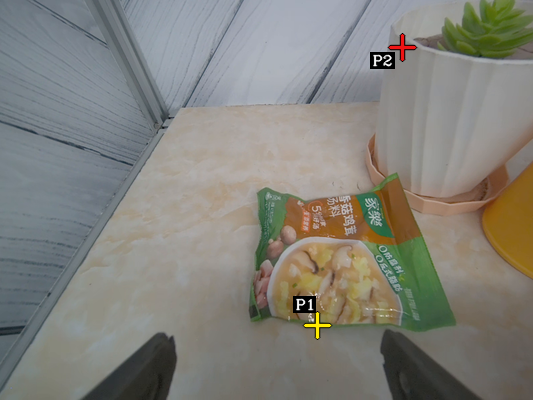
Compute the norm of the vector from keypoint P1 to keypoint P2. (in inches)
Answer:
8.0 inches.
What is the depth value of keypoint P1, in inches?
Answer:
6.5 inches.
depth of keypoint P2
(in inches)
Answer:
6.6 inches.
